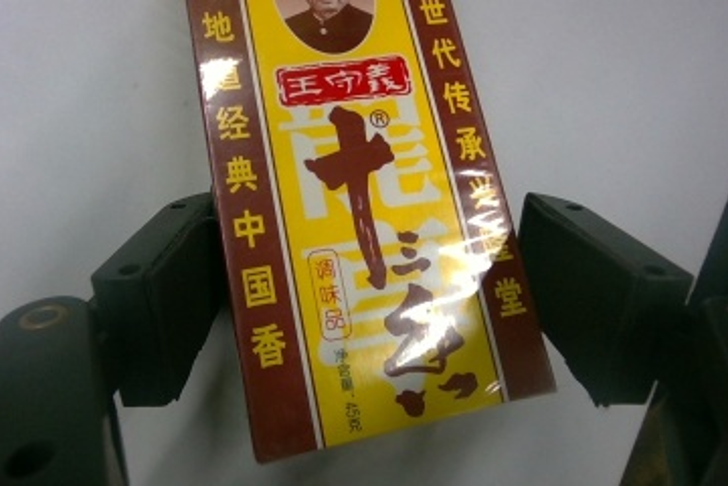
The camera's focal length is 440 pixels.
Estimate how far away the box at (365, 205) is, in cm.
9.0
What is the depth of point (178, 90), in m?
0.111
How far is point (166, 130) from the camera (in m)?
0.109
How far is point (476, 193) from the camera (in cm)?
9.1
